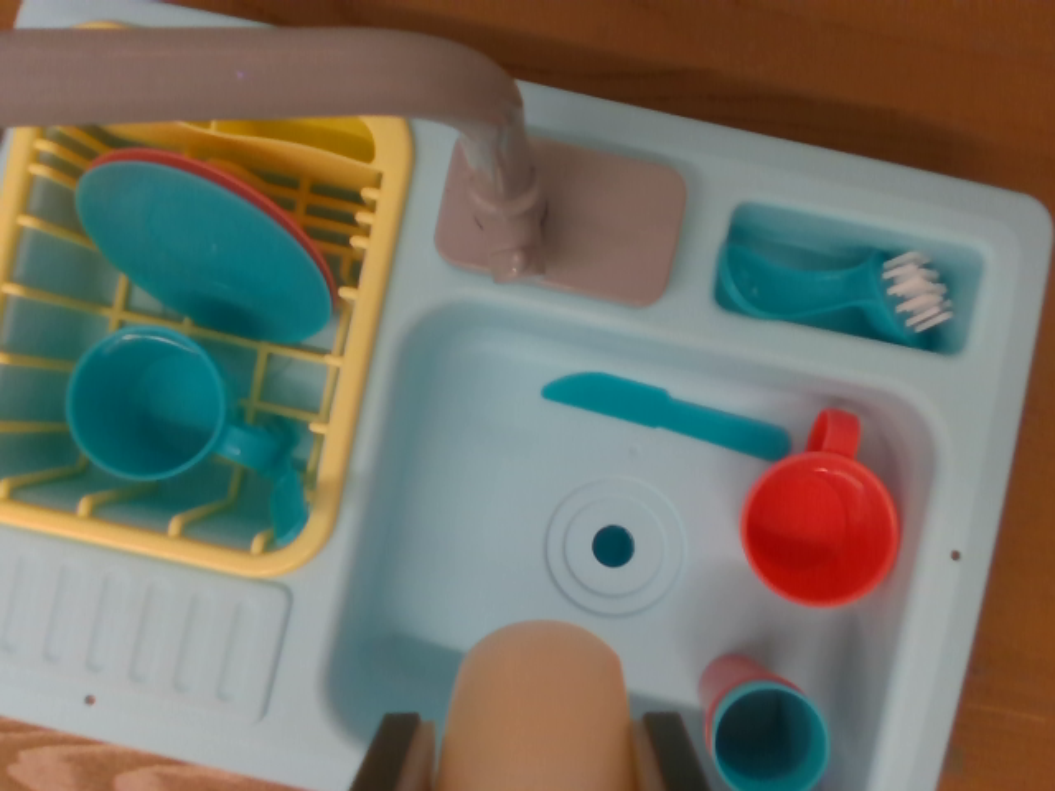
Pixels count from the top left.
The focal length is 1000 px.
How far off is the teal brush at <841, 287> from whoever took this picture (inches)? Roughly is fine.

15 in

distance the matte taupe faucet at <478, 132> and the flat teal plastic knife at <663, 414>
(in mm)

209 mm

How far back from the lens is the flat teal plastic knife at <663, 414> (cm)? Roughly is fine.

43 cm

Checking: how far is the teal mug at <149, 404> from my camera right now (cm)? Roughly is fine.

42 cm

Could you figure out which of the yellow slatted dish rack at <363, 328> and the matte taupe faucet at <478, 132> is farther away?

The yellow slatted dish rack

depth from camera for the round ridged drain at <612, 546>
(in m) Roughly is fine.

0.43 m

